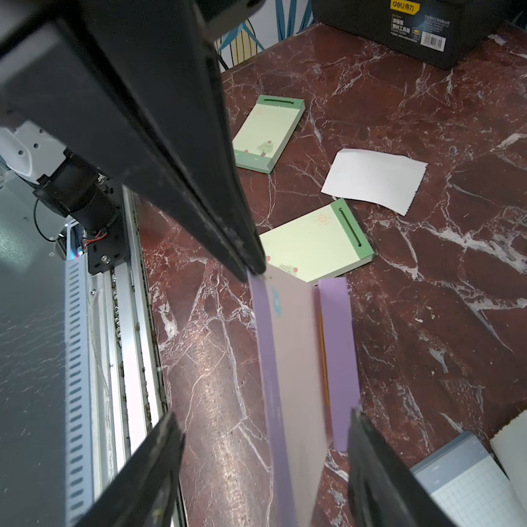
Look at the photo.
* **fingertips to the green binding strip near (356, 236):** 324mm
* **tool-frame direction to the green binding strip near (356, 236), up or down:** down
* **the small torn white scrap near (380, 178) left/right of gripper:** right
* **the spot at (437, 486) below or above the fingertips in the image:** below
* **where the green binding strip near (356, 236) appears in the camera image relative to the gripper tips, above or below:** above
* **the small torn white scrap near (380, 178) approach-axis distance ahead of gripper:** 369mm
